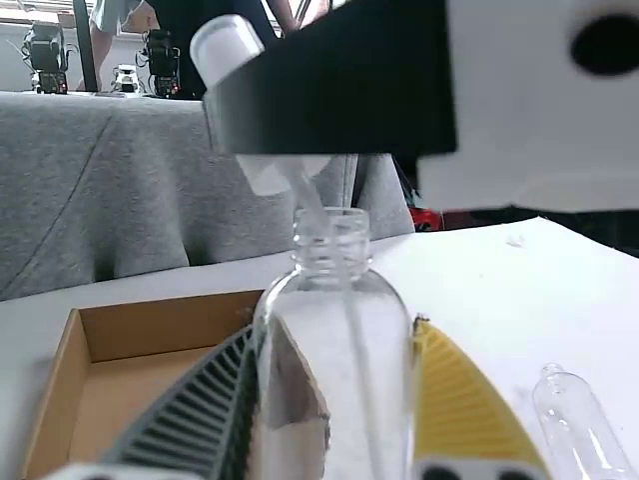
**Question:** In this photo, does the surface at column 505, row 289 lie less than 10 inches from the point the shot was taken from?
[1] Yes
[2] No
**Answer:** 2

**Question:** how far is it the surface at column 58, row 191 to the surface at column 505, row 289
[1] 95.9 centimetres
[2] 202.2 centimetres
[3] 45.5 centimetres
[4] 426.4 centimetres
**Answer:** 3

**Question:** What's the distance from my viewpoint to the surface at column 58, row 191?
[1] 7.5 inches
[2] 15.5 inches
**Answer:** 2

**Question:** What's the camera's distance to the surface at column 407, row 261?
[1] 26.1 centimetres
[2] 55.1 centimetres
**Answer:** 2

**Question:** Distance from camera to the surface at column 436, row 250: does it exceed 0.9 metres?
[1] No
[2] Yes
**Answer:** 1

